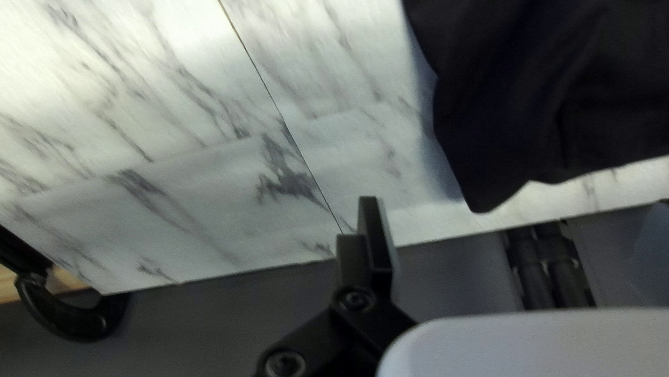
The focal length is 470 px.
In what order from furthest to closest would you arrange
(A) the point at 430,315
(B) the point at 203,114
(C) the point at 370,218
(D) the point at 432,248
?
1. (D) the point at 432,248
2. (A) the point at 430,315
3. (B) the point at 203,114
4. (C) the point at 370,218

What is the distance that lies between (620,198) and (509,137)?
0.136m

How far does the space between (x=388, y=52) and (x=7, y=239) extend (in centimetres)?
36.9

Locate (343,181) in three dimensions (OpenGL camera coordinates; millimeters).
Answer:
(6, 5, -347)

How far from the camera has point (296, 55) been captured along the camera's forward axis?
0.269 meters

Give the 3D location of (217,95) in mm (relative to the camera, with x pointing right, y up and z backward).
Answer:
(-73, 58, -290)

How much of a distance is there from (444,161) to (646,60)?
0.127 metres

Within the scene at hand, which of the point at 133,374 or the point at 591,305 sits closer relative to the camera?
the point at 591,305

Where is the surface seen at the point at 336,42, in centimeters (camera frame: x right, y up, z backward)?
(0.1, 8.1, -26.3)

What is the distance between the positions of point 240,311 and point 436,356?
1.377 ft

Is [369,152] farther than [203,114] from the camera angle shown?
Yes

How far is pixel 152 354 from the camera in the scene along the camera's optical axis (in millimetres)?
486

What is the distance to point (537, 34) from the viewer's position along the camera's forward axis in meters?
0.239

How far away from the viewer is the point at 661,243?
141 millimetres

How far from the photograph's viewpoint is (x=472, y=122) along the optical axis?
290mm

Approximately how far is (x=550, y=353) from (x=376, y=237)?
0.054 m

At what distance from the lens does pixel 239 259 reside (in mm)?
426

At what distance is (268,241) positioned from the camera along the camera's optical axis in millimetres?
405

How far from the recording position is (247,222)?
38.6 cm

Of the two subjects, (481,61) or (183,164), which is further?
(183,164)

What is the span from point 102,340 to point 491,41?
0.469 m

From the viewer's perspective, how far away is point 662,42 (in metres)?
0.239

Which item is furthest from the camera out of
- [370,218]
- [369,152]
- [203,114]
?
[369,152]
